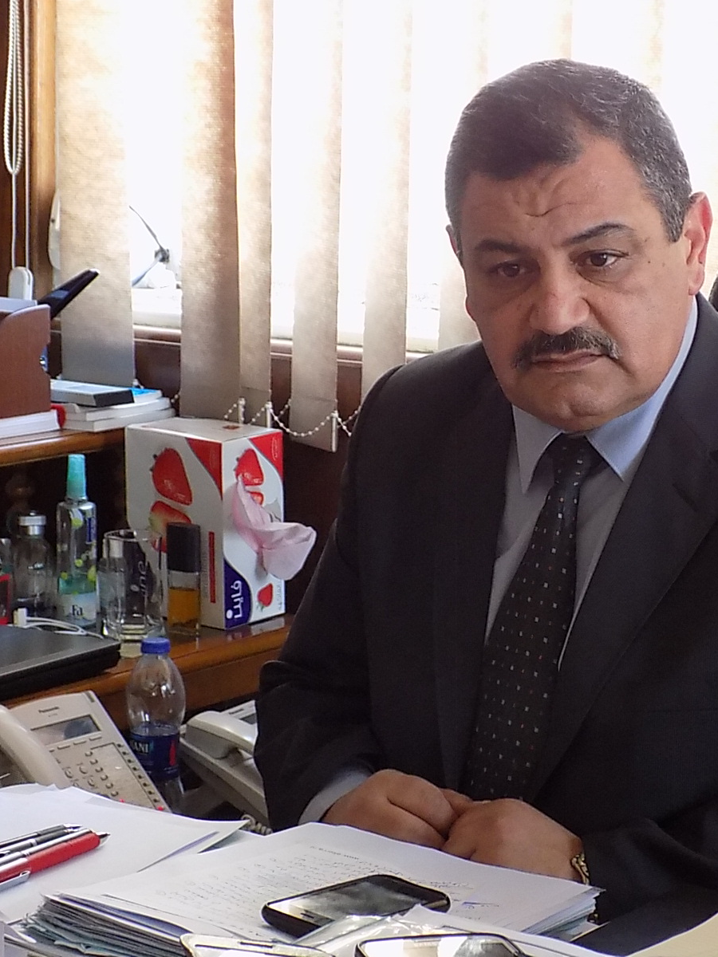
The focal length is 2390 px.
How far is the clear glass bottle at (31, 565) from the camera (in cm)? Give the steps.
Edge pixels: (34, 513), (33, 616)
Actual span ≈ 12.1 cm
Span in pixels = √((34 − 33)² + (616 − 513)²) = 103 px
Depth = focal length × actual span / span in pixels = 2390 × 12.1 / 103 = 280.8 cm
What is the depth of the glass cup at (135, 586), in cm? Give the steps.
Edge pixels: (130, 529), (130, 643)
Actual span ≈ 13.0 cm
Span in pixels = 643 − 529 = 114 px
Depth = focal length × actual span / span in pixels = 2390 × 13.0 / 114 = 272.5 cm
